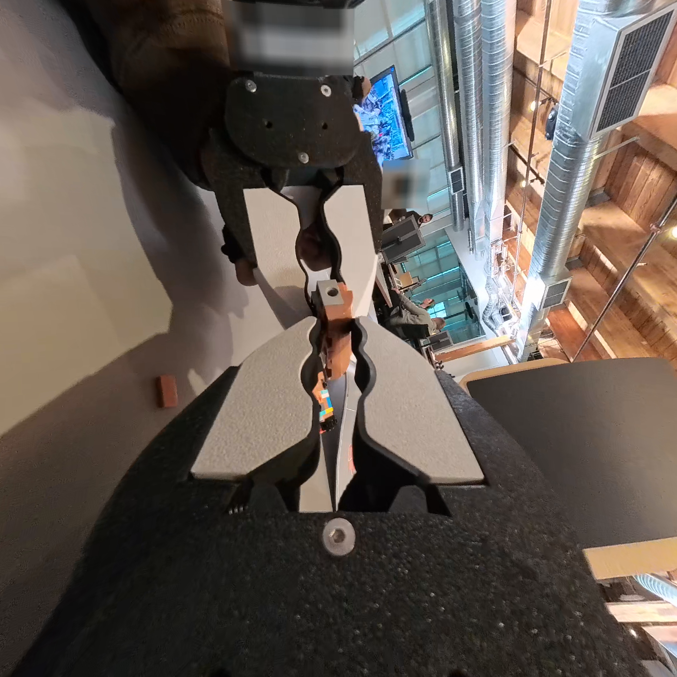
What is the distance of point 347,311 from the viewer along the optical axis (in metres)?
0.132

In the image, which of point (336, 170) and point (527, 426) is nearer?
point (336, 170)

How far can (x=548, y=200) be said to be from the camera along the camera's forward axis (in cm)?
310.4

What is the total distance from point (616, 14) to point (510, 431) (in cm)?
288.7

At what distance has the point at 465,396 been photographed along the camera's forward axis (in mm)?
85

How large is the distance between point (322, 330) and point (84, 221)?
0.126 m

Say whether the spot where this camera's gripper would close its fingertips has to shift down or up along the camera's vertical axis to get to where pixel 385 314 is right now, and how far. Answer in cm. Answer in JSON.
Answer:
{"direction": "up", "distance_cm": 35.7}

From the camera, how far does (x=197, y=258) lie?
203mm

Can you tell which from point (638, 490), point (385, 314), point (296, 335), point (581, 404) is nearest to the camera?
point (296, 335)

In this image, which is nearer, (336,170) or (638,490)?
(336,170)

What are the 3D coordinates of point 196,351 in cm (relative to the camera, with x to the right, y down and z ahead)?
(-8.7, 0.8, 17.4)

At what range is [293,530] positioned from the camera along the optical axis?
51 mm

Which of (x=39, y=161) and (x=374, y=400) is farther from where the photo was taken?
(x=39, y=161)

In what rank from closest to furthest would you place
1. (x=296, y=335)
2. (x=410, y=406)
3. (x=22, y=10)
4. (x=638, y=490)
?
(x=410, y=406) → (x=296, y=335) → (x=22, y=10) → (x=638, y=490)

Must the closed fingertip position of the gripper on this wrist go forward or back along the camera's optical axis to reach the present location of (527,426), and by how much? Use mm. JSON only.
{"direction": "forward", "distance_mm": 375}

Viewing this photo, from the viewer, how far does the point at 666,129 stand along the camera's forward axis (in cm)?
221.6

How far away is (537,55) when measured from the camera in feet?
10.788

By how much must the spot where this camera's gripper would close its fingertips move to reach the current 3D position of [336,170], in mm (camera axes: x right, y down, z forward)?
(-1, -89, 21)

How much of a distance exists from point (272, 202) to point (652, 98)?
13.068 feet

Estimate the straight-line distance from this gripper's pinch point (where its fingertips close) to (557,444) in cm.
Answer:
55.8

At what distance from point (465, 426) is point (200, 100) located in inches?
9.61

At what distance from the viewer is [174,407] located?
14.7cm

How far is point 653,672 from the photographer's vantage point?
415.9 centimetres

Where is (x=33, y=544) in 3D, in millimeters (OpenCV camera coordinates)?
(-95, 64, 89)

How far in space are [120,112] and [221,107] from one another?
8.8 centimetres

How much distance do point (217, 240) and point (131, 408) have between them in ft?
0.500

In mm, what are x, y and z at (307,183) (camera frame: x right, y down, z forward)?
(-18, -91, 168)
